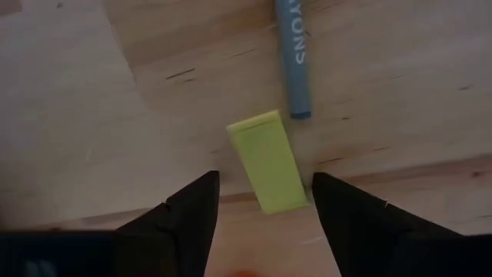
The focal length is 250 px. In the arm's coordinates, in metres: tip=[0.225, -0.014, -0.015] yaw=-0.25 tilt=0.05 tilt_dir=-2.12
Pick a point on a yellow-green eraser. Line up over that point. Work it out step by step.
Yellow-green eraser: pixel (267, 160)
Where the gripper would land: (270, 184)
Gap right in the picture ≈ -0.001 m
Gap up in the picture ≈ 0.013 m
Picture right, in the arm's axes = (cos(yaw), sin(yaw)) = (cos(-0.25), sin(-0.25)) = (0.969, -0.247)
Picture up, in the arm's axes = (-sin(yaw), cos(yaw)) = (0.247, 0.969)
Move = gap right × picture right + gap up × picture up = -0.001 × (0.969, -0.247) + 0.013 × (0.247, 0.969) = (0.002, 0.013) m
New position = tip + move = (0.225, -0.014) + (0.002, 0.013) = (0.227, -0.001) m
Length of the move = √(0.002² + 0.013²) = 0.013 m
Lined up before the move (within 0.02 m)? 0.013 < 0.02, so yes
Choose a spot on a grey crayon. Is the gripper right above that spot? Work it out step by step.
Grey crayon: pixel (294, 57)
Where the gripper would land: (270, 184)
Gap right in the picture ≈ 0.006 m
Gap up in the picture ≈ 0.053 m
Picture right, in the arm's axes = (cos(yaw), sin(yaw)) = (cos(-0.25), sin(-0.25)) = (0.969, -0.247)
Picture up, in the arm's axes = (-sin(yaw), cos(yaw)) = (0.247, 0.969)
Move = gap right × picture right + gap up × picture up = 0.006 × (0.969, -0.247) + 0.053 × (0.247, 0.969) = (0.019, 0.050) m
New position = tip + move = (0.225, -0.014) + (0.019, 0.050) = (0.244, 0.036) m
Length of the move = √(0.019² + 0.050²) = 0.053 m
Lined up (within 0.02 m)? 0.053 ≥ 0.02, so no
